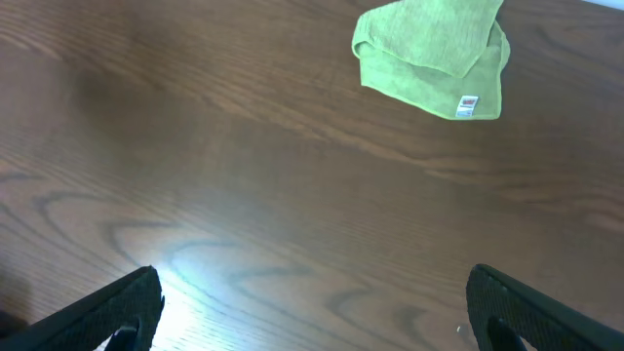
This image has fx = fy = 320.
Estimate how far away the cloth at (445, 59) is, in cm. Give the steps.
Actual size ≈ 21.1 cm
Endpoints: (360, 59), (507, 59)
Size in the image = 507 - 360 = 147 px
Distance from the camera = focal length · actual size / size in the image = 320 · 21.1 / 147 = 45.9 cm
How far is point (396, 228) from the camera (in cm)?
44.0
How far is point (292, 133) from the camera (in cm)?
47.0
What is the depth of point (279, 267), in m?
0.433
